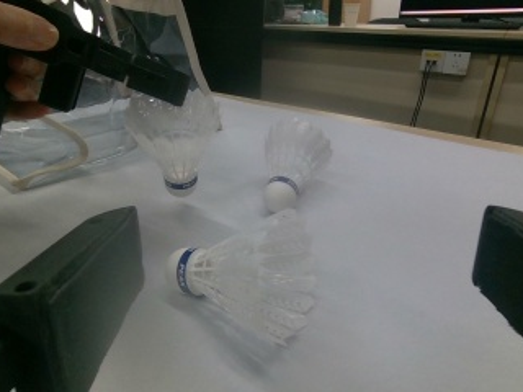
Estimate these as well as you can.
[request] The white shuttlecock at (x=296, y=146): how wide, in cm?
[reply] 5.1 cm
